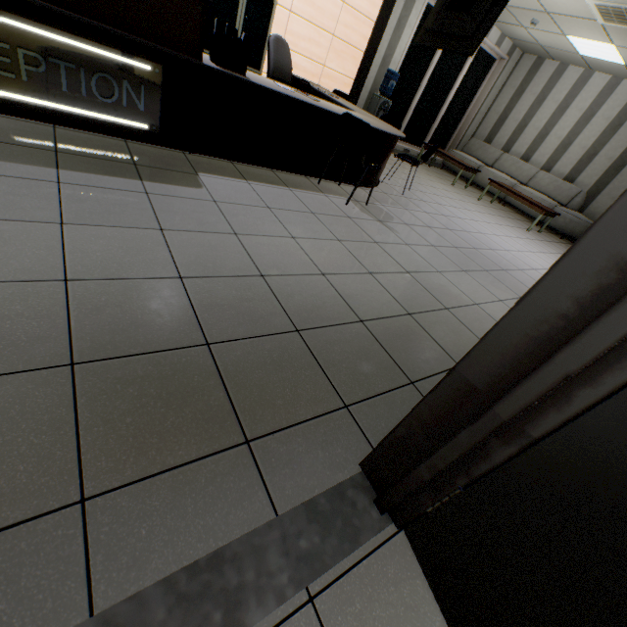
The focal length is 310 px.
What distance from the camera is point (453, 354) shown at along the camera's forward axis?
7.03ft

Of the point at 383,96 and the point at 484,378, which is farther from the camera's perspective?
the point at 383,96

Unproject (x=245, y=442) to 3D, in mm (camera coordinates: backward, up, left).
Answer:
(-1175, -483, 255)

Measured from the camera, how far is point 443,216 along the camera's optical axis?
5172mm

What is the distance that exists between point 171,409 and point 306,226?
2095mm

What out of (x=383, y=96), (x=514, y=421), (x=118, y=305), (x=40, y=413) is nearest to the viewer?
(x=514, y=421)

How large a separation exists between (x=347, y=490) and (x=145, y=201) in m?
2.20

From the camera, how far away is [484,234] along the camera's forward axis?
523cm

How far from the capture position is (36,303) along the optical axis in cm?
130

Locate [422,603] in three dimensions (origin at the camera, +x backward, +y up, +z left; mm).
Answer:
(-992, -919, -346)

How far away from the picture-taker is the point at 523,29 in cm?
713

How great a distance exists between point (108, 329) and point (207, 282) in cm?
58

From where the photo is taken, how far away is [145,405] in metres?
1.15

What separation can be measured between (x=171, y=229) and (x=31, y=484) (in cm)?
157

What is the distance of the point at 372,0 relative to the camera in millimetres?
6098

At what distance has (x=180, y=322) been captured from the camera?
4.90 ft

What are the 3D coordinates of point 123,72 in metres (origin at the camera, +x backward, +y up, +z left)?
(-2.54, 1.95, 1.53)

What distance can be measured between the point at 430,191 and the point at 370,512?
6562 millimetres

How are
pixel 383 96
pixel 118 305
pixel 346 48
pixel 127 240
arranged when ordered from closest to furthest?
pixel 118 305, pixel 127 240, pixel 346 48, pixel 383 96

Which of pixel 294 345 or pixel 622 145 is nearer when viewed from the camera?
pixel 294 345

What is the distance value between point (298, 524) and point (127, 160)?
114 inches

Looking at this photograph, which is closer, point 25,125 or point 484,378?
point 484,378

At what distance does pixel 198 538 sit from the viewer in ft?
3.00
